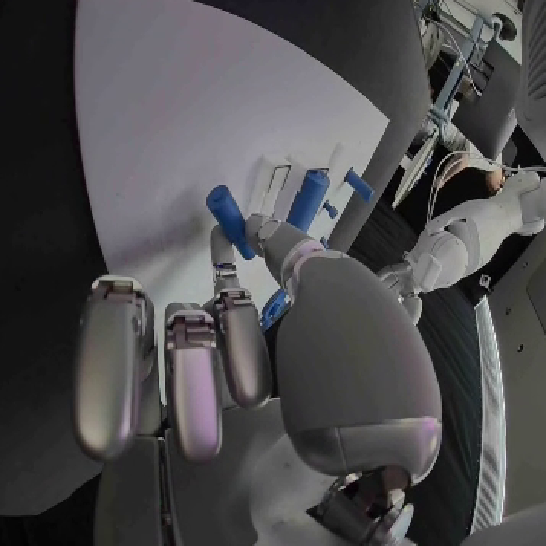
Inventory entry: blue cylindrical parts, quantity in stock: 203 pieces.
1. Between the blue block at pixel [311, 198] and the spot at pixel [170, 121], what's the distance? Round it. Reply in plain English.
Around 12 cm, point to point.
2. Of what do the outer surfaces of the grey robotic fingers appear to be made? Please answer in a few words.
Metal or hard plastic
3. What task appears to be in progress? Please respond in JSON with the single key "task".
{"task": "manipulating small blue parts on a table with a robotic hand"}
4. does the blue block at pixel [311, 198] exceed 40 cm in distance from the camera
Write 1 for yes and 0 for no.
0
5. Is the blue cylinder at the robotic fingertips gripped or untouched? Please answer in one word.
Gripped
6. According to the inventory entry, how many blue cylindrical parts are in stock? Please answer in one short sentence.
There are 203 pieces in stock.
